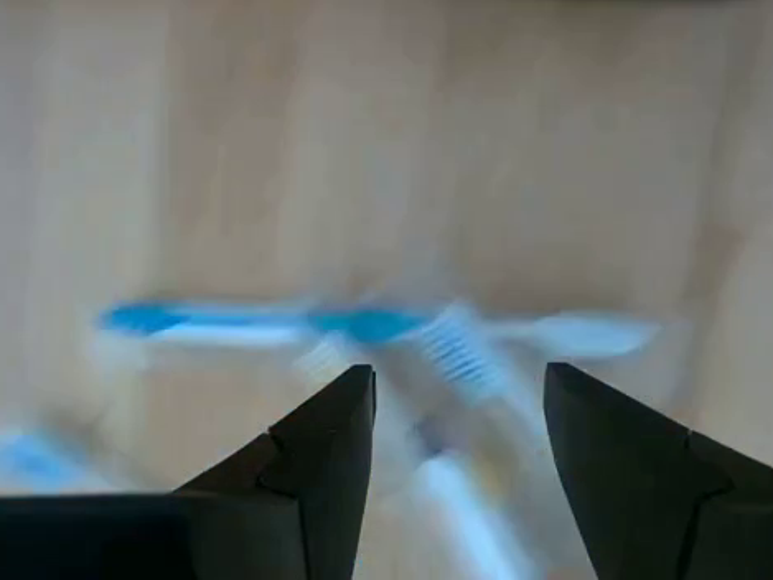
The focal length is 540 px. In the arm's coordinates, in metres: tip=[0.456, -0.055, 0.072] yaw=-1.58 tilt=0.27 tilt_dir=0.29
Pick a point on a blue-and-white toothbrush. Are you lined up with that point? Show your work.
Blue-and-white toothbrush: at (370, 327)
Going straight down, the gripper lands at: (454, 325)
Offset right in the image ≈ -0.029 m
Offset up in the image ≈ -0.001 m
Image right, in the arm's axes = (cos(yaw), sin(yaw)) = (cos(-1.58), sin(-1.58)) = (-0.009, -1.000)
Image up, in the arm's axes = (-sin(yaw), cos(yaw)) = (1.000, -0.009)
Move = offset right × image right + offset up × image up = -0.029 × (-0.009, -1.000) + (-0.001) × (1.000, -0.009) = (-0.001, 0.029) m
Goal = tip + move = (0.456, -0.055) + (-0.001, 0.029) = (0.455, -0.026) m
Distance to move = √((-0.001)² + 0.029²) = 0.029 m
Lined up (within 0.02 m)? 0.029 ≥ 0.02, so no
